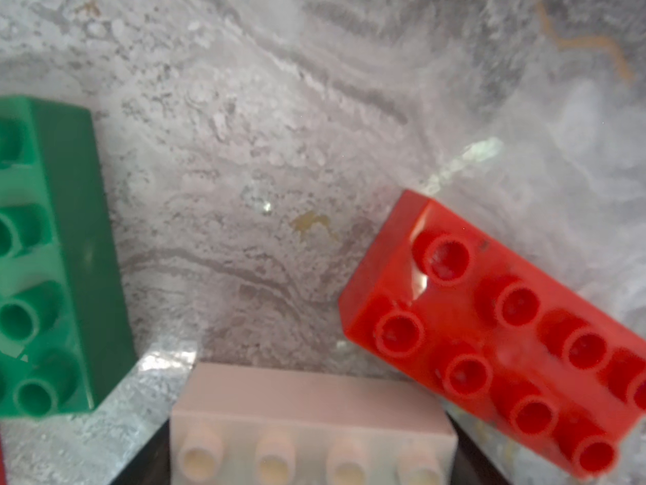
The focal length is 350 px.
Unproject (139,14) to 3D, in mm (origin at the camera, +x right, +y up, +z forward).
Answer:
(-42, 48, 75)

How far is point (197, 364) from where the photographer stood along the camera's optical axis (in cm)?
9.2

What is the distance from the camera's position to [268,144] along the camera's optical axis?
0.082 meters

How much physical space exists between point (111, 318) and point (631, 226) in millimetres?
129

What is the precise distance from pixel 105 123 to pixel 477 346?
0.096 metres

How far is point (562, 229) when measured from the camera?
89 mm

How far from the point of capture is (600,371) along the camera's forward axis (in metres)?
0.076

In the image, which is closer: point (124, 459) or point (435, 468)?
point (435, 468)

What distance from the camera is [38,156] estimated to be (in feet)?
0.206

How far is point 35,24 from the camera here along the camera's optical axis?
75mm

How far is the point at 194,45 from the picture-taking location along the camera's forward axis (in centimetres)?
7.7

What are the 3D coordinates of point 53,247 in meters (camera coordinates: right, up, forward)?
(-0.054, -0.001, 0.067)

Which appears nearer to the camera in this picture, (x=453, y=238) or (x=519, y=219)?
(x=453, y=238)

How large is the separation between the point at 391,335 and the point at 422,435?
2.2cm

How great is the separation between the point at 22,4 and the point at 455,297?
0.113 metres

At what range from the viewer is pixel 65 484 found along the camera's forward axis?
10.0 centimetres

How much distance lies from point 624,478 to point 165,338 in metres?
0.134

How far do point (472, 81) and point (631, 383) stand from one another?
6.7 cm

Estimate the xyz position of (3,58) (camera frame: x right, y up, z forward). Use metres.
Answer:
(-0.075, 0.040, 0.076)

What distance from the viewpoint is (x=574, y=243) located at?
90mm
